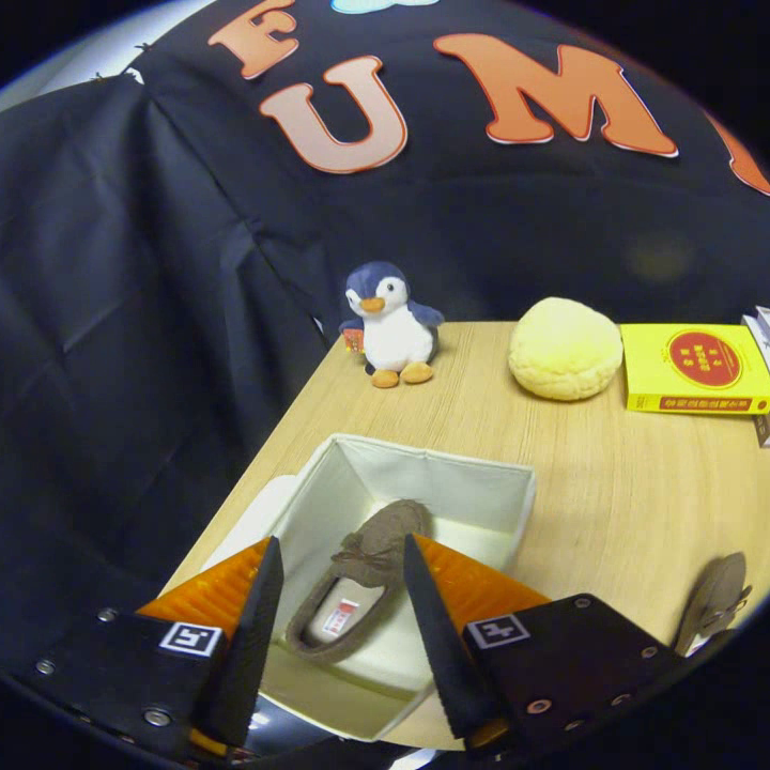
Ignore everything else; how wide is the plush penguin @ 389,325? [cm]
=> ~15.4 centimeters
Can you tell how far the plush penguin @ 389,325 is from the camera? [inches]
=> ~20.9 inches
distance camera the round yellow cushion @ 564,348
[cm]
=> ~37.1 centimeters
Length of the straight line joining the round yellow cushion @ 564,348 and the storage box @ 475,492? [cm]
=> ~25.1 centimeters
